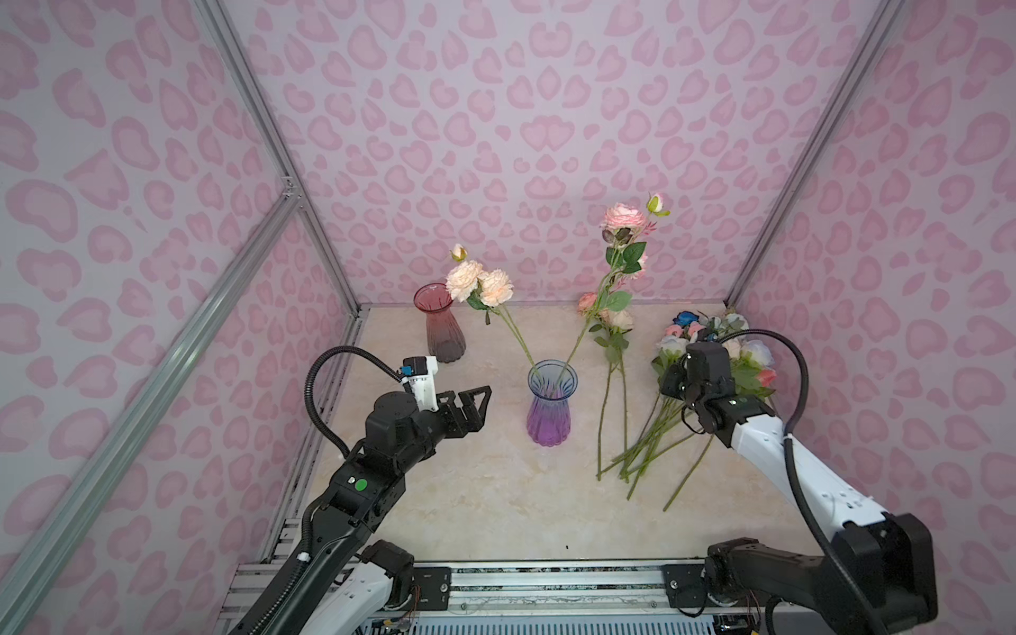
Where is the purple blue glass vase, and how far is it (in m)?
(554, 382), 0.827 m
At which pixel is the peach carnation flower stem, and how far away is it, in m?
(486, 291), 0.708 m
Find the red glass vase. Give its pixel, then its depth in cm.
(445, 338), 103.5 cm
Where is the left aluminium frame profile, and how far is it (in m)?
(295, 201), 0.907 m
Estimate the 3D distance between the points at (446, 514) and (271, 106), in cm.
93.9
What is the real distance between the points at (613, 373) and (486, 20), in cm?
82.3
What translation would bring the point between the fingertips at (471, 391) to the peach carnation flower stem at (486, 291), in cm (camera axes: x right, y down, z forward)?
3.0, -18.3, -2.1
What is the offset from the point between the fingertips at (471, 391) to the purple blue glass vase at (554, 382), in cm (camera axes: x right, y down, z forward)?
16.1, -0.7, 9.8
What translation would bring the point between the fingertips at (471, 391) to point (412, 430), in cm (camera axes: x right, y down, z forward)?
-5.8, 2.9, -18.1
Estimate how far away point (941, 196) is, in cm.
65.5
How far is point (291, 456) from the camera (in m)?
0.967
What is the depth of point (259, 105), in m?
0.801
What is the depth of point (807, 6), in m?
0.716
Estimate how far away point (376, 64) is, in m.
0.789
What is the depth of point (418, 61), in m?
0.787
